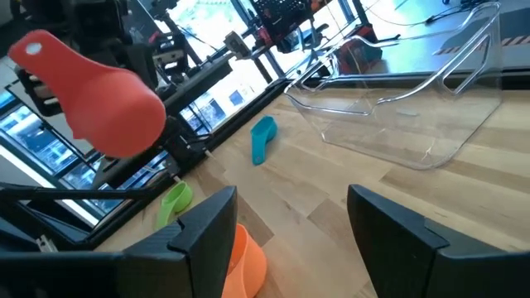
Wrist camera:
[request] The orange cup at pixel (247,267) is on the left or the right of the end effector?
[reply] Left for the orange cup at pixel (247,267).
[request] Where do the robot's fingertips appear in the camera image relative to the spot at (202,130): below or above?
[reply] The robot's fingertips appear below the spot at (202,130) in the camera image.
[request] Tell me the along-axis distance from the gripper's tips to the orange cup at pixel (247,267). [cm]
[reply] It's 12.1 centimeters.
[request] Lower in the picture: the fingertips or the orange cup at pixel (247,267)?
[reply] In the picture, the orange cup at pixel (247,267) appears lower than the fingertips.
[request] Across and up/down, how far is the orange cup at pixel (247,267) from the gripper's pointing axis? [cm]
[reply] Move 3.4 centimeters to the left and 15.7 centimeters down.
